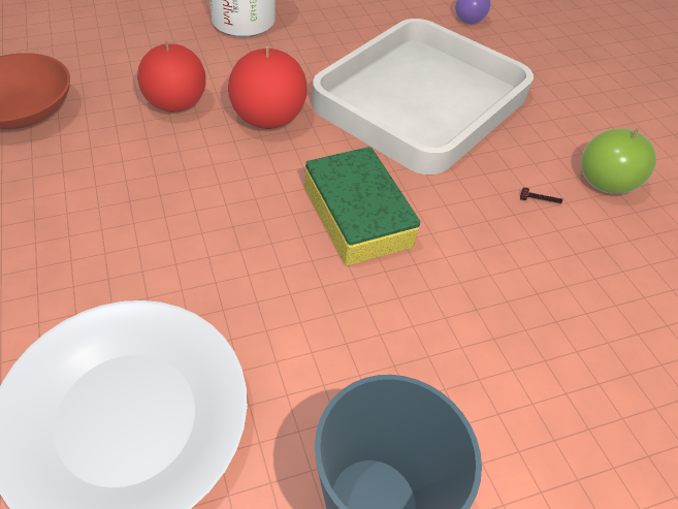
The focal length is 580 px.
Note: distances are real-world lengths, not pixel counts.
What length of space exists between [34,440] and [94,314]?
95 mm

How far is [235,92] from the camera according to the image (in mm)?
557

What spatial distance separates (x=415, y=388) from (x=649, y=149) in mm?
359

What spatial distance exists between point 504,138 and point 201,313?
0.365 m

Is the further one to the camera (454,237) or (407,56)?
(407,56)

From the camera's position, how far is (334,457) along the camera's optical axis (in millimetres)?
356

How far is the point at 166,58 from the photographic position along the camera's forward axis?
0.560m

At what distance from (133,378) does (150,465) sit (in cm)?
6.6

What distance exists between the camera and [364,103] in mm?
635

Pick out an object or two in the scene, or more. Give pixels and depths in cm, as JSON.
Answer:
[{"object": "sponge", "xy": [360, 205], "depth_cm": 49.6}, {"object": "bolt", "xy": [538, 196], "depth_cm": 56.0}, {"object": "plate", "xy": [118, 414], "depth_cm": 39.2}, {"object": "tray", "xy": [421, 94], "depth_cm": 65.3}]

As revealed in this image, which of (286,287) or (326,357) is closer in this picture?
(326,357)

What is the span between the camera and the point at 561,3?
31.87 inches

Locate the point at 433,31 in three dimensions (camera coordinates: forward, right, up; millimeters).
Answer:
(701, 112, 264)

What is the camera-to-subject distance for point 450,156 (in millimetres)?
569

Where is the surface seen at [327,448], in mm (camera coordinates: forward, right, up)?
(331, -7, -110)

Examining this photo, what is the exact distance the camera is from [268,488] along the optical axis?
0.376 m

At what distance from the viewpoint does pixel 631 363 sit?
0.462m
